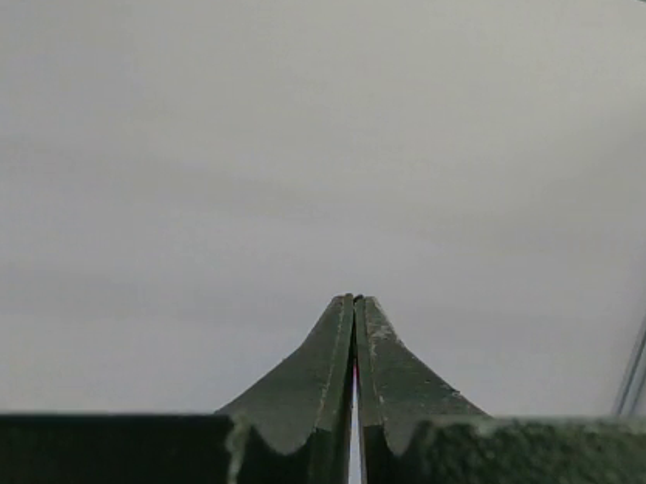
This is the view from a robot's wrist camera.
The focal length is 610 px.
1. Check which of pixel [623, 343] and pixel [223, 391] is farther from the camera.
pixel [623, 343]
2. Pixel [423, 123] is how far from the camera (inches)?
30.5 inches
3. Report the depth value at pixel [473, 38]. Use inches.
29.7 inches
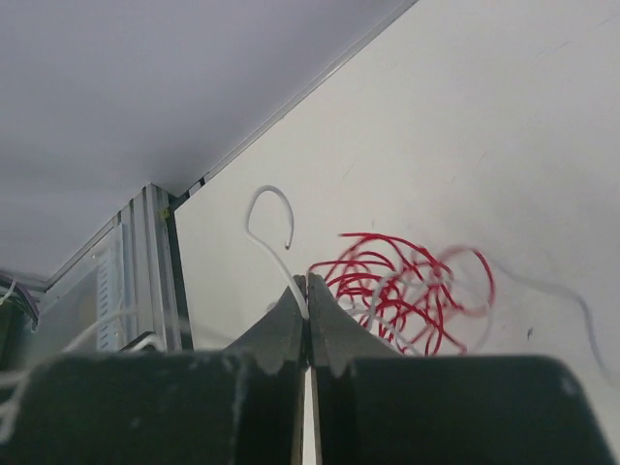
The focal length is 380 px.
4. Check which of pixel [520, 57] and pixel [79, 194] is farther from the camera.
pixel [79, 194]
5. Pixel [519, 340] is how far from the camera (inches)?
8.5 inches
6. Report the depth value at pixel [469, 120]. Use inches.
10.8 inches
